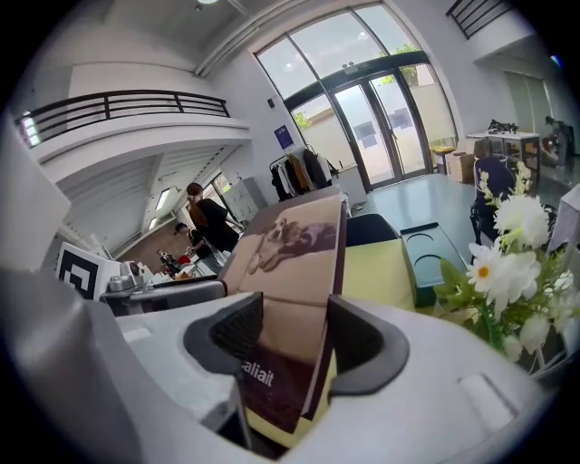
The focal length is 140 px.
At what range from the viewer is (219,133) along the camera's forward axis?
2067 mm

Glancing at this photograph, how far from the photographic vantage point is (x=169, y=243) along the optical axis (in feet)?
13.83

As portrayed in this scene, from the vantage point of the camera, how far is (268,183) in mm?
3321

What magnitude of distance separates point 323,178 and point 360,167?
105.5cm

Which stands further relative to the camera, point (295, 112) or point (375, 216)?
point (295, 112)

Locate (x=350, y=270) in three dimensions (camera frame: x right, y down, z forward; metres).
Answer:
(0.208, 0.156, 0.479)

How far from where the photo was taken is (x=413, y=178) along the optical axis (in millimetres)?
2444

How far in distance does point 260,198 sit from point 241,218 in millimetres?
780

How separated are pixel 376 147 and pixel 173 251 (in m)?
7.23

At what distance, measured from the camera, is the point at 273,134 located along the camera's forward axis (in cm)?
267.9

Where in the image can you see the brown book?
(288, 267)

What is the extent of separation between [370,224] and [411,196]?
233.5 centimetres

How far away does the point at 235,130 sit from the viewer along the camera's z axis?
242.7 centimetres

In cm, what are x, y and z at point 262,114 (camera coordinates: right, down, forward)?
(-71.3, -254.0, 249.6)

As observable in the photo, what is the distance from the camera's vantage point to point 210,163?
3378 mm

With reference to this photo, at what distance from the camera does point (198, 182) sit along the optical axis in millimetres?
3847

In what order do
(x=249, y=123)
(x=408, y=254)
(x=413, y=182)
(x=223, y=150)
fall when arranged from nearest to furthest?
(x=408, y=254) < (x=413, y=182) < (x=249, y=123) < (x=223, y=150)

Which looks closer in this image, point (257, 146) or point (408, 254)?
point (408, 254)
